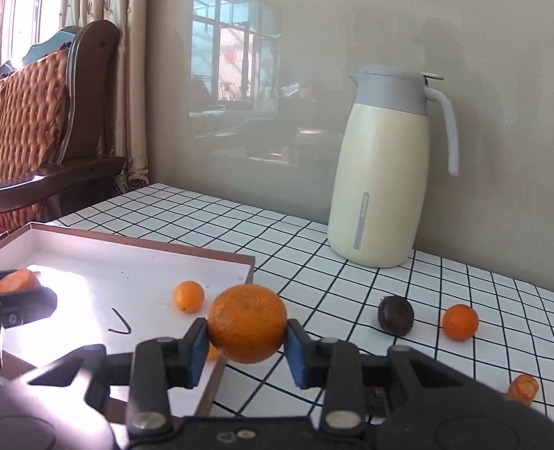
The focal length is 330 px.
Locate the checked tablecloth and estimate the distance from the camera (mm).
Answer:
(344, 284), 403 mm

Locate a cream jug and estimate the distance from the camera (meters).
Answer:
(384, 169), 0.398 meters

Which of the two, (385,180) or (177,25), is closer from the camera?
(385,180)

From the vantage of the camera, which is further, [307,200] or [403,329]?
[307,200]

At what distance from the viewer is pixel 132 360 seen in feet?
0.269

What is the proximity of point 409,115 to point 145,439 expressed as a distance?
0.420m

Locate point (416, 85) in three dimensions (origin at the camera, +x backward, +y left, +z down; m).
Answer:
(-0.366, -0.178, -0.177)

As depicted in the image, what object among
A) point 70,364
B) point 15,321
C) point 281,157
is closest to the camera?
point 70,364

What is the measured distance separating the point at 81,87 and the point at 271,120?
421 millimetres

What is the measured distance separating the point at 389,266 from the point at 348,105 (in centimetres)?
27.3

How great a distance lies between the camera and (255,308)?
0.132m

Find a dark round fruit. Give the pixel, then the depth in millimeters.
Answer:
(396, 316), 311 millimeters

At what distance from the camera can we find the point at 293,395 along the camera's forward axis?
0.788 ft

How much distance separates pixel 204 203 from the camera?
62.6 centimetres

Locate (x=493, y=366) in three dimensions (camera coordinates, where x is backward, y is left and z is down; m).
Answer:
(-0.270, -0.233, 0.142)

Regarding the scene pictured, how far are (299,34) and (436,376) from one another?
1.919 feet

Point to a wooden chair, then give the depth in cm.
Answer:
(21, 125), 65.3 cm

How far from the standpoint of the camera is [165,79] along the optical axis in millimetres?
672

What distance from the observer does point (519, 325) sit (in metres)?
0.332

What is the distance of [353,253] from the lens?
1.462ft

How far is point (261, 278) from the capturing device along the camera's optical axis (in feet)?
1.313
